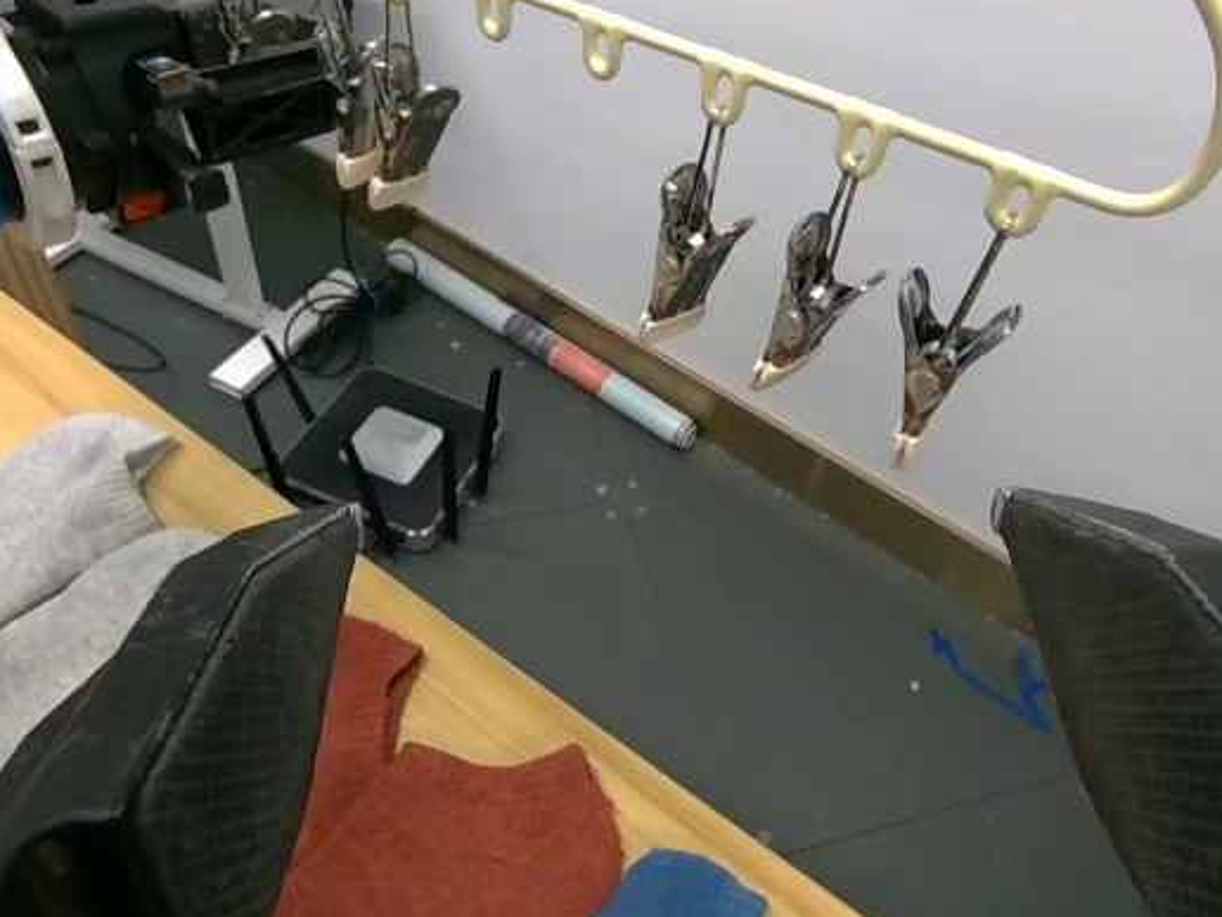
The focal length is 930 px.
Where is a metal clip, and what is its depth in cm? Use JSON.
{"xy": [941, 349], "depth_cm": 21.0}
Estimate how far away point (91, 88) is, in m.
0.25
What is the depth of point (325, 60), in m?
0.28
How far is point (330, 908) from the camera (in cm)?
30.6
